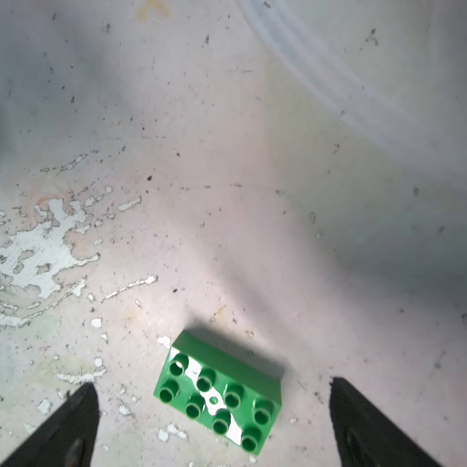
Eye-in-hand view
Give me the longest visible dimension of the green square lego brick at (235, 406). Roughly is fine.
6 cm.
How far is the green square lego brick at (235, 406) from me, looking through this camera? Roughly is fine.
14 cm.
